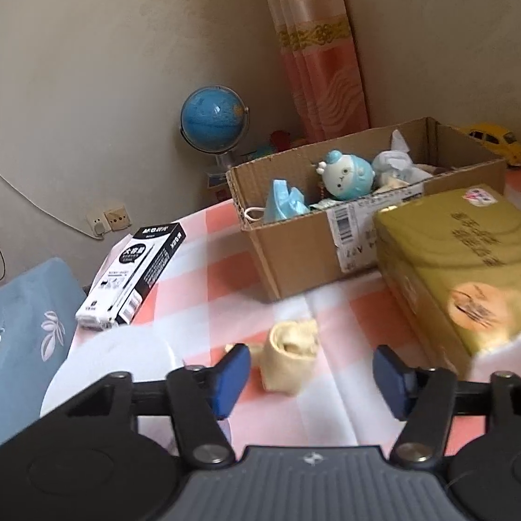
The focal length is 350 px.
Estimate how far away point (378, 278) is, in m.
0.27
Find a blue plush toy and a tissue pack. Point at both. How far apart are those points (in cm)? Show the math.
Blue plush toy: pixel (346, 174), depth ≈ 31.7 cm
Tissue pack: pixel (491, 293), depth ≈ 15.4 cm
Offset in the image plane ≈ 11.6 cm
Depth offset = 31.7 − 15.4 = 16.3 cm
Distance = √(offset in the image plane² + depth offset²) = √(11.6² + 16.3²) = 20.0 cm
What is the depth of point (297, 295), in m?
0.27
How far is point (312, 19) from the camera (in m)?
0.64
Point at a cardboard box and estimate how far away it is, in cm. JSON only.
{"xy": [302, 253], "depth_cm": 24.7}
